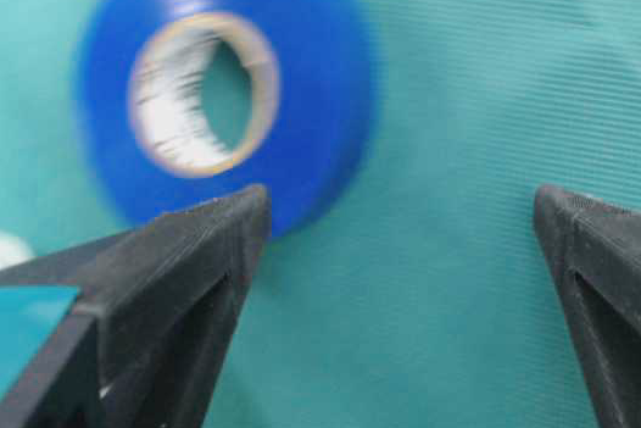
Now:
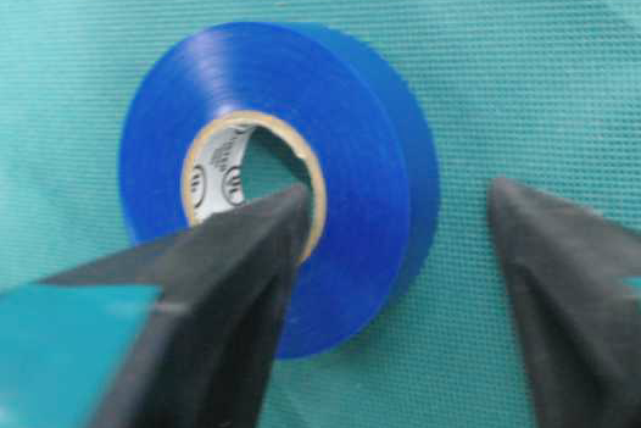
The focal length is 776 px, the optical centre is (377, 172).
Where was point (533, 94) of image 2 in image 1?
[471, 41]
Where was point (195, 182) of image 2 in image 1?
[147, 78]
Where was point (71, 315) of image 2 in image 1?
on the gripper
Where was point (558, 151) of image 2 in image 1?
[486, 96]
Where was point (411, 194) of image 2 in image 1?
[346, 109]
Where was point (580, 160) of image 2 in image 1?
[505, 107]
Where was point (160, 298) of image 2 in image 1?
on the gripper
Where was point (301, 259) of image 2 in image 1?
moved
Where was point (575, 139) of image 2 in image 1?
[503, 87]
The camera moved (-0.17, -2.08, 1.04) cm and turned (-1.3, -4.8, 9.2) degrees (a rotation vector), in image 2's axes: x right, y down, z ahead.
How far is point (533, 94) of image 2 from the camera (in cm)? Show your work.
Match in image 1: (471, 41)
Lens distortion: small
Corrected for the turn = (471, 41) rotated by (1.3, 4.8, -9.2) degrees = (514, 2)
Disparity in y = 2 − 94 = -92 px
Pixels from centre = 2 − 172 = -170 px
Depth = (focal length × move down − pixels from centre × move ahead) / disparity = (776 × (-2.08) − (-170) × 1.04) / (-92) = (-1614.08 − (-176.8)) / (-92) = -1437.28 / (-92) = 15.6 cm
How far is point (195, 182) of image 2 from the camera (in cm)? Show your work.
Match in image 1: (147, 78)
Lens distortion: small
Corrected for the turn = (147, 78) rotated by (1.3, 4.8, -9.2) degrees = (202, 95)
Disparity in y = 95 − 182 = -87 px
Pixels from centre = 95 − 172 = -77 px
Depth = (focal length × move down − pixels from centre × move ahead) / disparity = (776 × (-2.08) − (-77) × 1.04) / (-87) = (-1614.08 − (-80.08)) / (-87) = -1534 / (-87) = 17.6 cm
